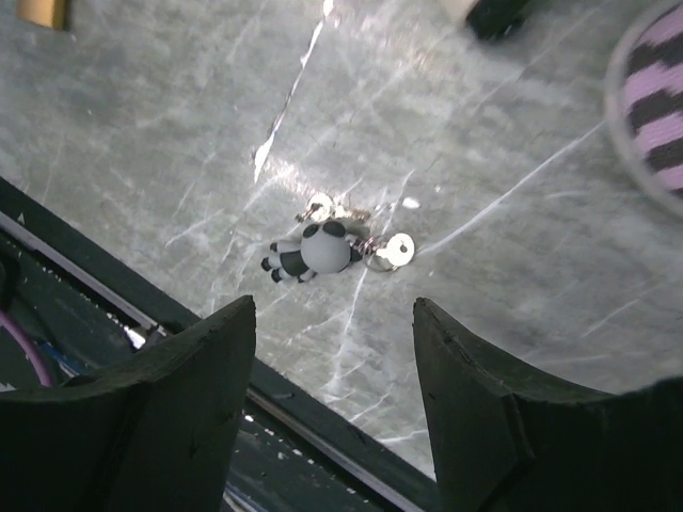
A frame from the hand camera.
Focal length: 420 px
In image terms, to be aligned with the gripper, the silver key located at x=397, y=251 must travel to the left.
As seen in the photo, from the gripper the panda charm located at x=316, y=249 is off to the left.
